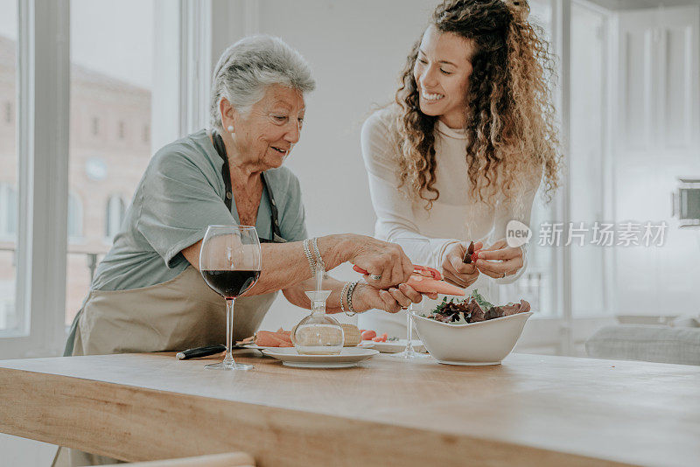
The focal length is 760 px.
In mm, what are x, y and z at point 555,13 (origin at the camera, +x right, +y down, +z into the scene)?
(1464, -1571, 5406)

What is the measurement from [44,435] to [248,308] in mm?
677

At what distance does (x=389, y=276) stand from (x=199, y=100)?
83.4 inches

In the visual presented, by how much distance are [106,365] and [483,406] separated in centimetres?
72

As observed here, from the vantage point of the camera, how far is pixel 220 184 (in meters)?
1.85

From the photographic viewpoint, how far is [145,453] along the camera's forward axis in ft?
3.41

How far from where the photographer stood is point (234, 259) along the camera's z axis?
127 cm

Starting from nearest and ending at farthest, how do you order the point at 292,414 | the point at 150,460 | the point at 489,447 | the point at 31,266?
1. the point at 489,447
2. the point at 292,414
3. the point at 150,460
4. the point at 31,266

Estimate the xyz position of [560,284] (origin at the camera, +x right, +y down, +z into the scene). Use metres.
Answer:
(1.54, 0.37, 5.54)

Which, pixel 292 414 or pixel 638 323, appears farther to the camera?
pixel 638 323

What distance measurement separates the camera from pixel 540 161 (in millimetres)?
2512

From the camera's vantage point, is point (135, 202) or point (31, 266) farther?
point (31, 266)

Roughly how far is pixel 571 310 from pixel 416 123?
11.8 feet

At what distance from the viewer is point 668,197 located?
5625 mm

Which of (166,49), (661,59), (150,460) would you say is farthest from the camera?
(661,59)

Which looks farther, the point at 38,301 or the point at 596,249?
the point at 596,249

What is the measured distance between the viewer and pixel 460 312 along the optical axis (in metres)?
1.42

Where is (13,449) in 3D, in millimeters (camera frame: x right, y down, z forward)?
(-1160, 747, 2611)

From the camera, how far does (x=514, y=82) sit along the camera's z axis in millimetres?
2414

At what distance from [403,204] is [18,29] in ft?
5.16

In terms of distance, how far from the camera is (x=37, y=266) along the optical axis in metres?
2.74

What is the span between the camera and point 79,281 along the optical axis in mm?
3012

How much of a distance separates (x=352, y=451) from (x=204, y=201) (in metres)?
0.97
